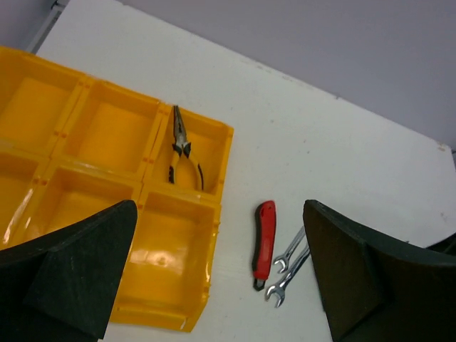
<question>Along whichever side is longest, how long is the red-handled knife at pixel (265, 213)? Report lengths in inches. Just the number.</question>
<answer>6.0</answer>
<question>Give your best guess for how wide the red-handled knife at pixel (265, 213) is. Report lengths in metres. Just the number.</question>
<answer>0.031</answer>
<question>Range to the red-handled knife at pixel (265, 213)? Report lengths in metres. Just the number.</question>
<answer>0.504</answer>
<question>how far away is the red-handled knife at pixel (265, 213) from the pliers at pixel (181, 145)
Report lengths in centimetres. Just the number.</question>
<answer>19.1</answer>
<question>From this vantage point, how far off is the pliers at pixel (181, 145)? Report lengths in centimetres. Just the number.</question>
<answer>47.1</answer>
